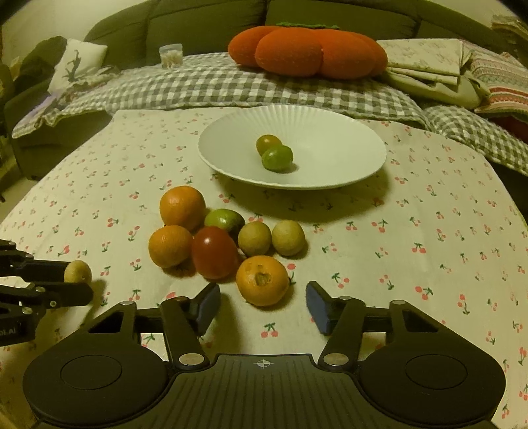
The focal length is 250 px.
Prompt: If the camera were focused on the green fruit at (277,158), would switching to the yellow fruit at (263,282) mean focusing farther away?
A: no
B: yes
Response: A

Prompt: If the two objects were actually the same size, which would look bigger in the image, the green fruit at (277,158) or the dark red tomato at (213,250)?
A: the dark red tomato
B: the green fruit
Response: A

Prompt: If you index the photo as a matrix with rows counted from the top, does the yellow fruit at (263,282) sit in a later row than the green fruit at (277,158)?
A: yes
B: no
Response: A

